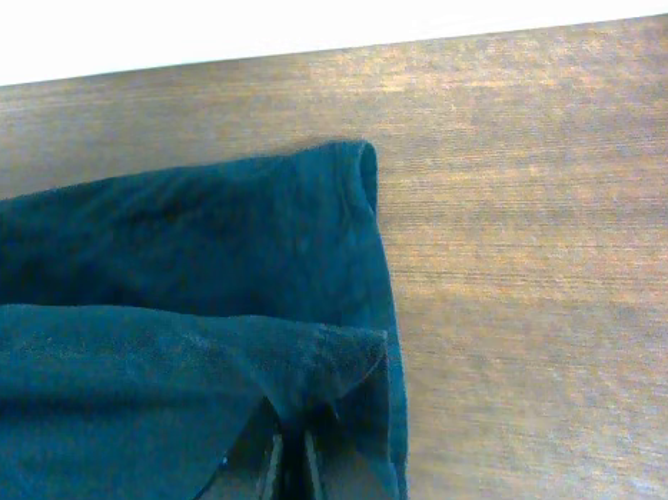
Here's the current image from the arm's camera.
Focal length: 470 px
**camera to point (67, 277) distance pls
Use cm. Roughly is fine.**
24 centimetres

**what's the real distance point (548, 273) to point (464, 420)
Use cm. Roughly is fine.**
7 centimetres

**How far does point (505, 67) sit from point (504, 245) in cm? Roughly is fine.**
10 centimetres

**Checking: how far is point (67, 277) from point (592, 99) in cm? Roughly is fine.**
28 centimetres

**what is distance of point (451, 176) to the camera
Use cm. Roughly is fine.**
24 centimetres

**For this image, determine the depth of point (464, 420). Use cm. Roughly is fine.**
20 centimetres

